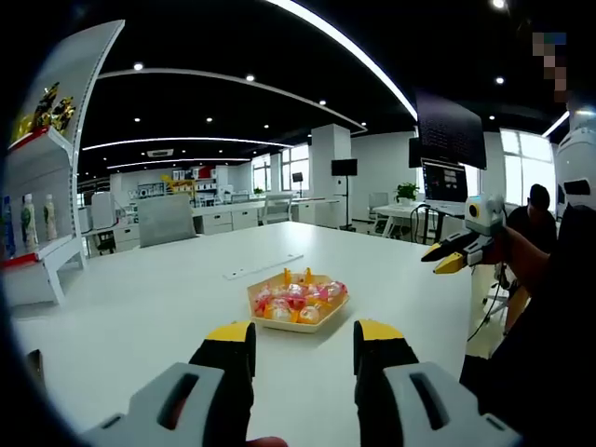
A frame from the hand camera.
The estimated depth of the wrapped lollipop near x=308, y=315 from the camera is 32.6 centimetres.
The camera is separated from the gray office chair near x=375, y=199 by 362.1 centimetres.
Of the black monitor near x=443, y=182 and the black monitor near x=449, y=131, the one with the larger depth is the black monitor near x=443, y=182.
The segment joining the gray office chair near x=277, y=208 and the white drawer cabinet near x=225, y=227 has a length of 89.6 centimetres.
